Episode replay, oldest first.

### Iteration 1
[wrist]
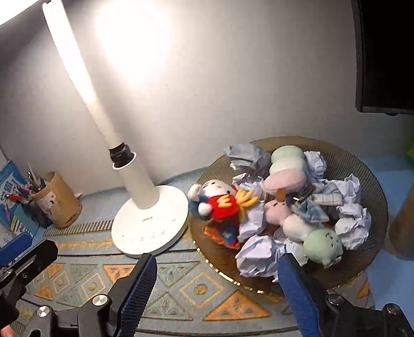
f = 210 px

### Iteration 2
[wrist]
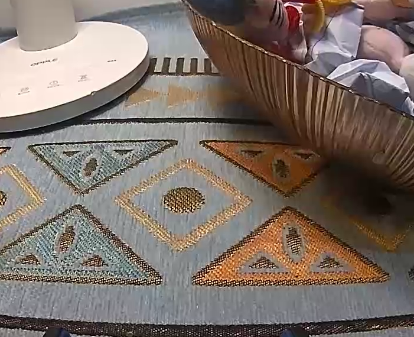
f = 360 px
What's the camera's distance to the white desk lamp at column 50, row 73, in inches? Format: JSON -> {"value_in": 9.1}
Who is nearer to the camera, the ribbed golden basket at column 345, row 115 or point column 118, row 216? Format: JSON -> {"value": "ribbed golden basket at column 345, row 115"}
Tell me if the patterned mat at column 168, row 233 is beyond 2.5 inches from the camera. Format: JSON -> {"value": true}
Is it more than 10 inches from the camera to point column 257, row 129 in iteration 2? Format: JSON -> {"value": false}
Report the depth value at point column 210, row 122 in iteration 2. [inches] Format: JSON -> {"value_in": 8.6}
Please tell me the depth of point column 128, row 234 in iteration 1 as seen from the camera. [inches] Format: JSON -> {"value_in": 13.6}
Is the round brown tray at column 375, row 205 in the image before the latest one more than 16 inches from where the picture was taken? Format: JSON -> {"value": false}
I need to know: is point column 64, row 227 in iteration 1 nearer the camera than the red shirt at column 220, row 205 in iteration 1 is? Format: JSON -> {"value": false}
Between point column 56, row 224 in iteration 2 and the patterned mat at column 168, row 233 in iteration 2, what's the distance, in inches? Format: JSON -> {"value_in": 2.1}
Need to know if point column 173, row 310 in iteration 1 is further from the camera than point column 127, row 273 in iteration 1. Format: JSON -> {"value": false}
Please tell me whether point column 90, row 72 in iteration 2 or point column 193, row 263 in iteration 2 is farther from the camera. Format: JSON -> {"value": "point column 90, row 72 in iteration 2"}
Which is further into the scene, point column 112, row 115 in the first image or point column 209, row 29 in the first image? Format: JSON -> {"value": "point column 112, row 115 in the first image"}
